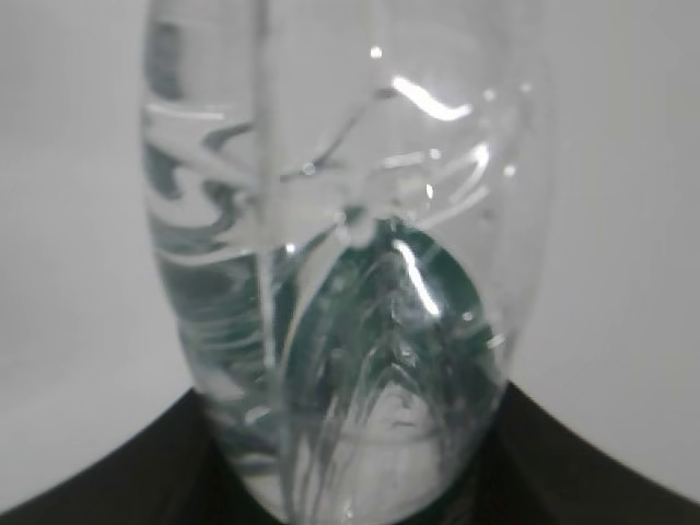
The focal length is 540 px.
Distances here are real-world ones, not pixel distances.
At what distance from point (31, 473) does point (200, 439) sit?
22.0 centimetres

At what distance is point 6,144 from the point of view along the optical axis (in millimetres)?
220

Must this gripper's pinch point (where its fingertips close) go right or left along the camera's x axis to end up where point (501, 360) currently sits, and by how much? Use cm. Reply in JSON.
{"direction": "right", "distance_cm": 8.6}

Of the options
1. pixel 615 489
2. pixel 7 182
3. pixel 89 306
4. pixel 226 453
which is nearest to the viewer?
pixel 615 489

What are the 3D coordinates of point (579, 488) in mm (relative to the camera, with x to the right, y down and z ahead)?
(27, 29, 65)

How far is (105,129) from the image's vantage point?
276 mm

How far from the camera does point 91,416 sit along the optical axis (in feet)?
0.921

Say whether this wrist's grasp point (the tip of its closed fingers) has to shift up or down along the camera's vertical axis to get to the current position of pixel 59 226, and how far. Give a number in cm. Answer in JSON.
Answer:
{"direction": "up", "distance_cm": 3.3}

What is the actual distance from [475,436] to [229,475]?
0.040 m

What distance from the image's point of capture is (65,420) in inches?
10.34

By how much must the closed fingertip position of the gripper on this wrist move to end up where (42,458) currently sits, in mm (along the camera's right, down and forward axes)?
(-142, 74, 129)

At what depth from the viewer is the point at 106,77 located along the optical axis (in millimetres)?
274

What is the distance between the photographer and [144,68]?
0.984ft

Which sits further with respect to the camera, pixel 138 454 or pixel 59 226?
pixel 59 226

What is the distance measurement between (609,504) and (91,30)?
286mm

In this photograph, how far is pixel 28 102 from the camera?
0.229 meters

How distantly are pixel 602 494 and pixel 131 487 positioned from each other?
5.6cm

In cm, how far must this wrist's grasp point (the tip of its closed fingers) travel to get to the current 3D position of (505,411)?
4.5

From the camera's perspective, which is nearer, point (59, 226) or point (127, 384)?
point (59, 226)

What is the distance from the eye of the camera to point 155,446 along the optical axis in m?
0.076

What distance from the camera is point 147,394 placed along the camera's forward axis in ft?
1.072

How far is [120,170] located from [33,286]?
3.11 inches

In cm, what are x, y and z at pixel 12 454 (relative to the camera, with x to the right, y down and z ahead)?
(-14.7, 9.2, 23.3)

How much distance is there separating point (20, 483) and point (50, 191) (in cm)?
13.0

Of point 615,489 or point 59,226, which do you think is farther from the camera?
point 59,226

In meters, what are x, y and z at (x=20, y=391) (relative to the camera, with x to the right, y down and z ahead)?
(-0.144, 0.065, 0.235)

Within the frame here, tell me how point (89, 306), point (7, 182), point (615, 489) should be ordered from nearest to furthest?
point (615, 489) < point (7, 182) < point (89, 306)
